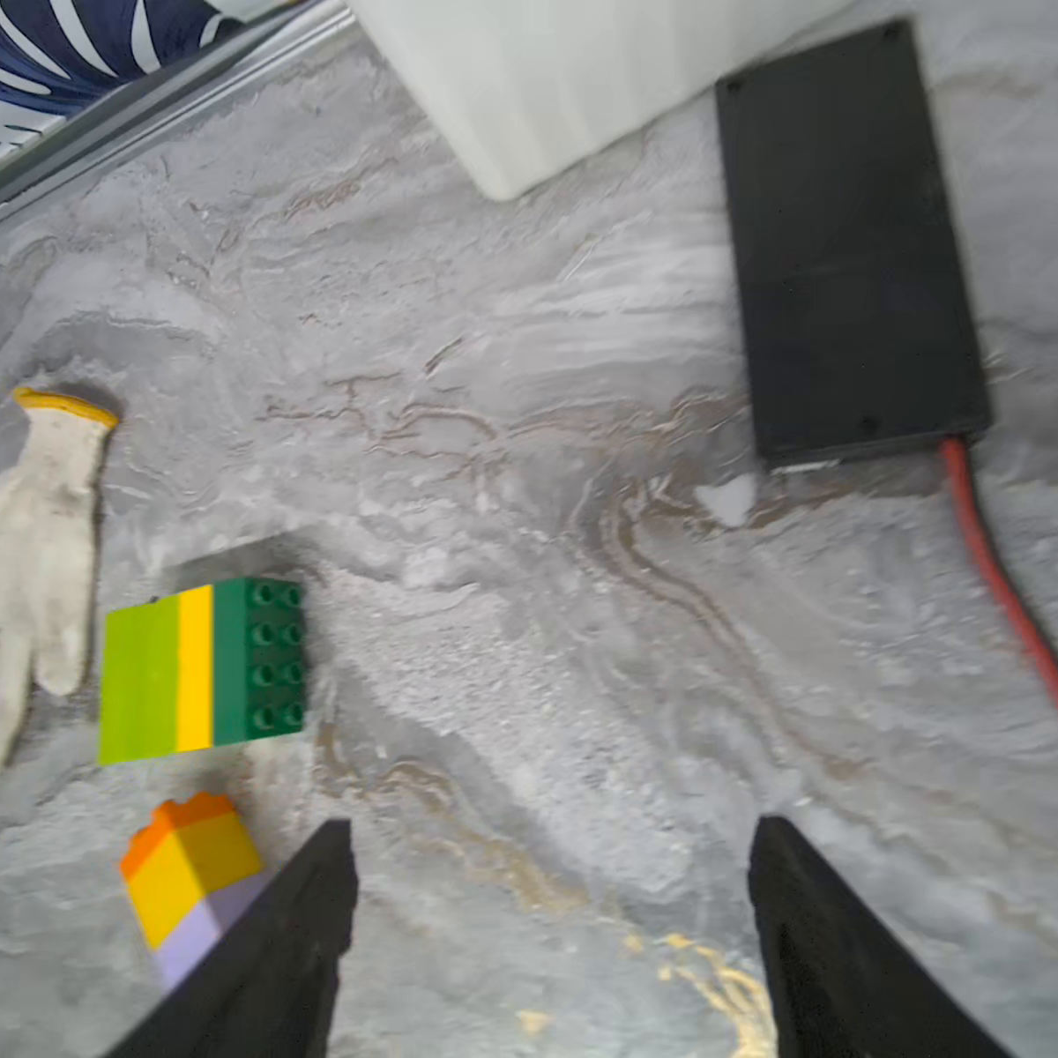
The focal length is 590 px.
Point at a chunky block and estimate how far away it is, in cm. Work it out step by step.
Location: (205, 674)
Edge pixels: (102, 684), (301, 649)
Apparent size = sqrt((301 - 102)^2 + (684 - 649)^2) = 202 px
Real size: about 9.3 cm
Distance from the camera = focal length * real size / apparent size = 590 * 9.3 / 202 = 27.2 cm
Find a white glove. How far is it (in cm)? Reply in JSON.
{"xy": [5, 611], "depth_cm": 33.5}
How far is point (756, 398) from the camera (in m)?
0.203
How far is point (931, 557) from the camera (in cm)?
19.6
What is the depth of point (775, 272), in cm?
21.0
